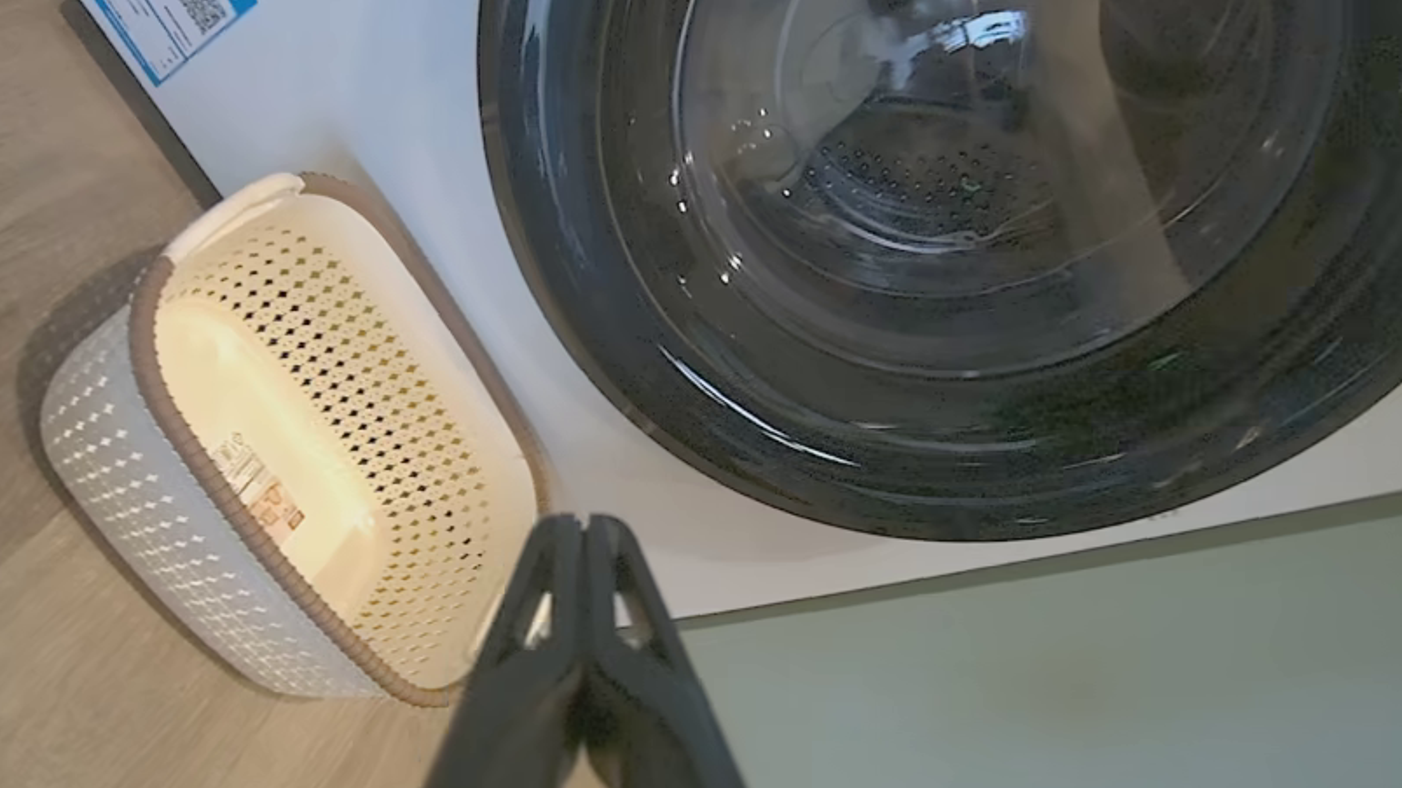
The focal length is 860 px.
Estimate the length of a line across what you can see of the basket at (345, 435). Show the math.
Physical span: about 24.7 cm
Edges: (171, 610), (460, 321)
Apparent span = sqrt((460 - 171)^2 + (610 - 321)^2) = 409 px
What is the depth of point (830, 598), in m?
0.623
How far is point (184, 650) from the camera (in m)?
0.503
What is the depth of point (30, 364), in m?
0.474
